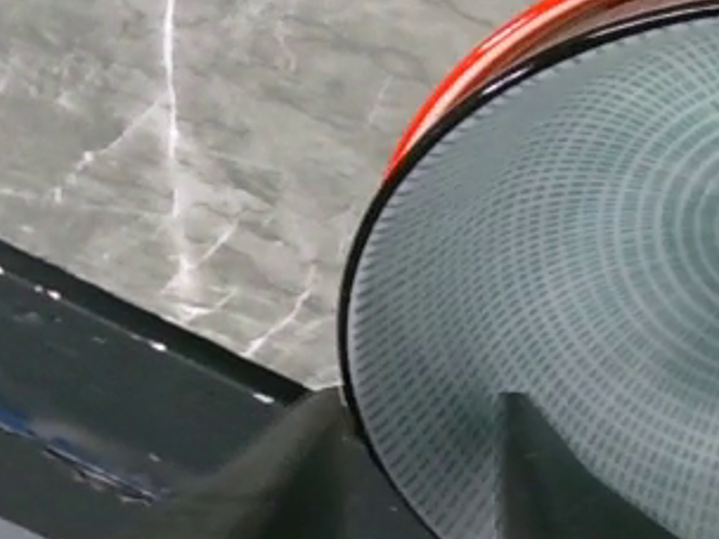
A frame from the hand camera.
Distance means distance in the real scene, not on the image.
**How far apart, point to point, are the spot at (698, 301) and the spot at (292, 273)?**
about 10.3 cm

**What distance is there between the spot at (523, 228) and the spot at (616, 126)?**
about 2.0 cm

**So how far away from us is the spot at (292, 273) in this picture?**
about 22.4 cm

